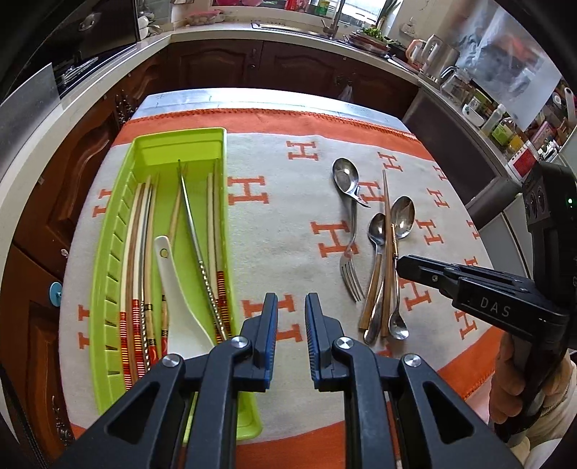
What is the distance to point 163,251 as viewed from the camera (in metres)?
0.16

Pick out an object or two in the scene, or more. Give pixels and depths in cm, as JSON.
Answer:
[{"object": "fork", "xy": [352, 267], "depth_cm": 23.1}, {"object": "short-handled steel soup spoon", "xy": [345, 177], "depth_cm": 29.6}, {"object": "glossy white ceramic spoon", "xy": [177, 307], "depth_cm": 15.6}, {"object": "cloth", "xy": [285, 231], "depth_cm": 23.5}, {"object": "tray", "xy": [108, 274], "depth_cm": 14.4}]

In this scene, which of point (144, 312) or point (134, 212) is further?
point (134, 212)

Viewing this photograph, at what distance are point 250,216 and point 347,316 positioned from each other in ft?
0.47

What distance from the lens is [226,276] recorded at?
16.4 cm

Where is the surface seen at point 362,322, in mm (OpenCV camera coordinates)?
(74, 75, 198)

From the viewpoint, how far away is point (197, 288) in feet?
0.60

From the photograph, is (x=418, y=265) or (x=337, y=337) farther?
(x=418, y=265)

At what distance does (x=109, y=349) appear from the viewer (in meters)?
0.12

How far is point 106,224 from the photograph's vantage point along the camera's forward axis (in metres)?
0.15

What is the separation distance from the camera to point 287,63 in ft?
2.15

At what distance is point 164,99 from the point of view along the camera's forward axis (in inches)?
13.28

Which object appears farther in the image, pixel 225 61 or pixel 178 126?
pixel 225 61

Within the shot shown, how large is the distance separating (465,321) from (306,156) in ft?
1.11

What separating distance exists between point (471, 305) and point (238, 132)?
34.8 centimetres

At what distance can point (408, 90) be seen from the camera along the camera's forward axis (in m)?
0.76

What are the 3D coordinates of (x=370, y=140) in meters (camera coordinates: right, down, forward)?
(0.164, -0.206, 0.381)

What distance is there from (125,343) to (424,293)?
327 mm
